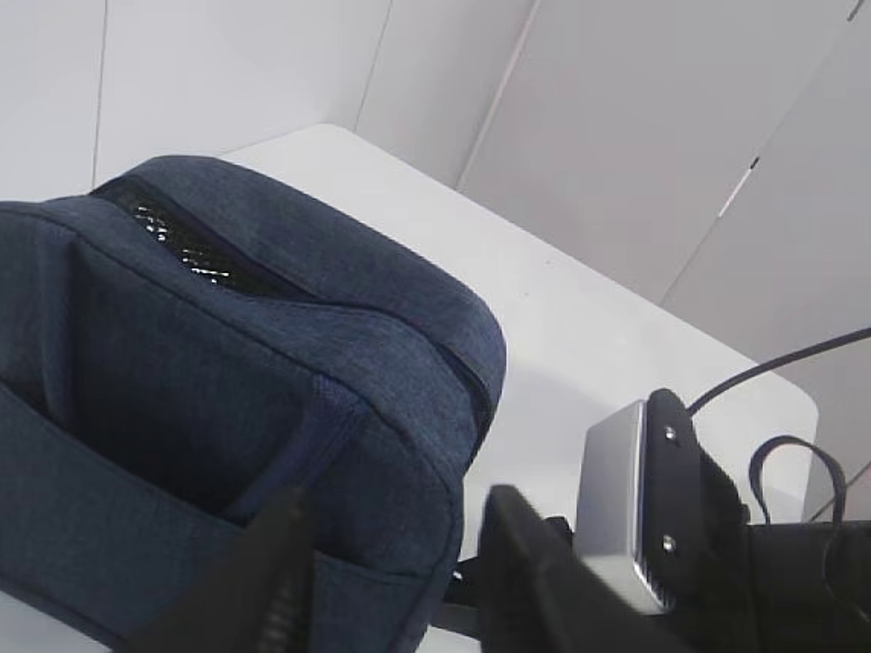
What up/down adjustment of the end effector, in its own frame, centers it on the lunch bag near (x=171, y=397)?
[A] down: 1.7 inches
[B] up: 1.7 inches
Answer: [A] down: 1.7 inches
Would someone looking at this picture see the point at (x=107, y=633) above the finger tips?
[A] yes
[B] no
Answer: [B] no
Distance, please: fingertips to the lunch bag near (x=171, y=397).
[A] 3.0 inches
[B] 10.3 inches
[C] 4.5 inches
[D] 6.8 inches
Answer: [D] 6.8 inches
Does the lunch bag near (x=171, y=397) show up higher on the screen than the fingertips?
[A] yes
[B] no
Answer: [A] yes
